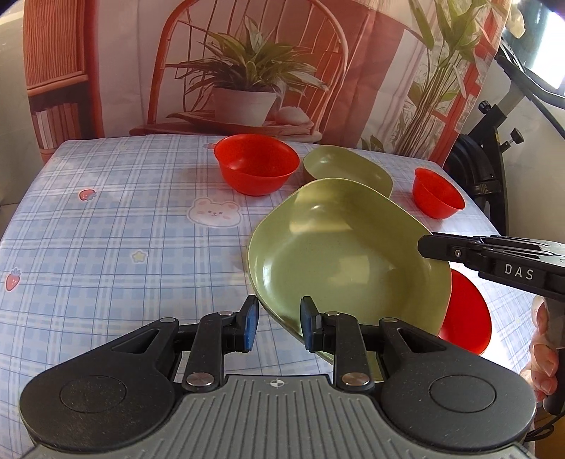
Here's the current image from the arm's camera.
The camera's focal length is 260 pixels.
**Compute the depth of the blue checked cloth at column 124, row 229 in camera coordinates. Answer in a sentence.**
In camera coordinates, the blue checked cloth at column 124, row 229 has a depth of 25.3 cm.

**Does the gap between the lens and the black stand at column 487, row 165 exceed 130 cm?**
no

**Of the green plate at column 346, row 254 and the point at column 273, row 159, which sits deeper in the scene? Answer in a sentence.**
Of the two, the green plate at column 346, row 254 and the point at column 273, row 159, the farther is the point at column 273, row 159.

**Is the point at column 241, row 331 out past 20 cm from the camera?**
no

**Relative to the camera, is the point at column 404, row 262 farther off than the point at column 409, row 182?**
no

